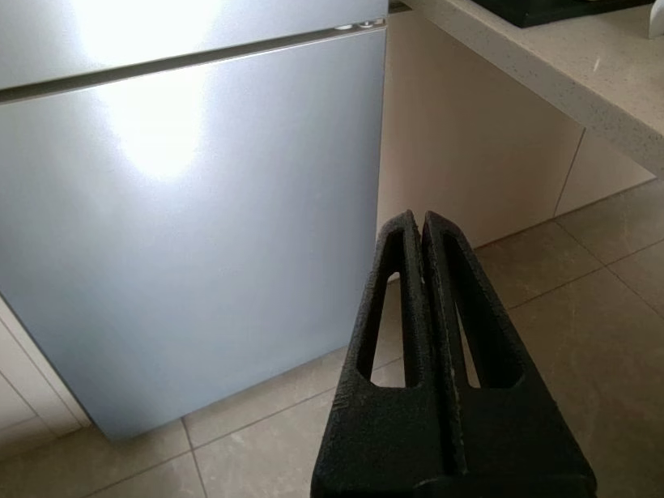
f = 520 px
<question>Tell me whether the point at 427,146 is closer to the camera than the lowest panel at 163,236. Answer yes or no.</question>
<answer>no</answer>
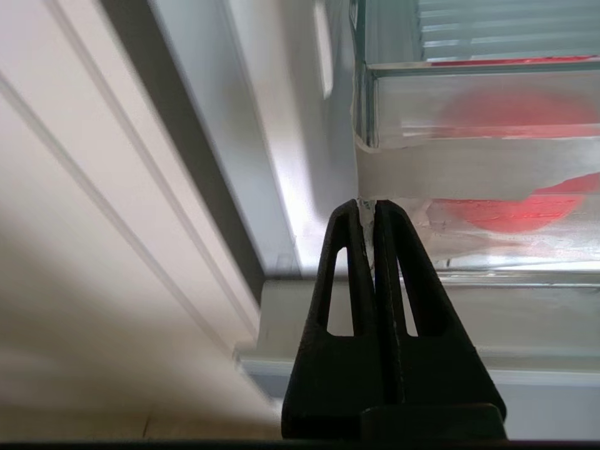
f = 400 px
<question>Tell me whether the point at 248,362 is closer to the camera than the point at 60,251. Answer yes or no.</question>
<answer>yes</answer>
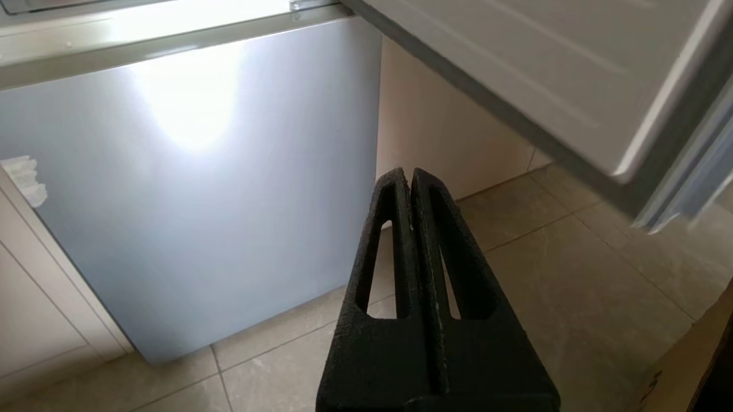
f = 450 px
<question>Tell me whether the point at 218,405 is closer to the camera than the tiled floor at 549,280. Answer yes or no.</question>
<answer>yes</answer>
